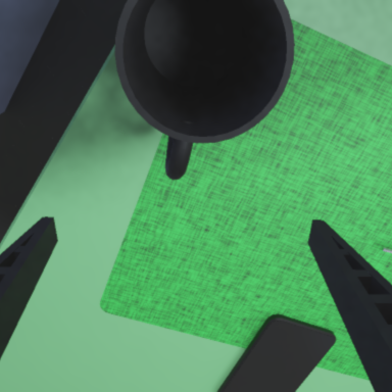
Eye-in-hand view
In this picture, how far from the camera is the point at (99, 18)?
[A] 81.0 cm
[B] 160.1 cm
[A] 81.0 cm
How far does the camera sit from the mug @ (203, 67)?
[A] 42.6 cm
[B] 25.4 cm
[B] 25.4 cm
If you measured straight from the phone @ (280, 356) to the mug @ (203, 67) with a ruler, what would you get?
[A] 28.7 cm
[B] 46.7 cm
[A] 28.7 cm
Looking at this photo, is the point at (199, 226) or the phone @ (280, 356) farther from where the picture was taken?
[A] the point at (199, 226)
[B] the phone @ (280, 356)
[B] the phone @ (280, 356)
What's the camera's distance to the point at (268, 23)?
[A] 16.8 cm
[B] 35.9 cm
[A] 16.8 cm
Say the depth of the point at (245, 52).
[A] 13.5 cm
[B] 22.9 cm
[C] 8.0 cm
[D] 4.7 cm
[B] 22.9 cm
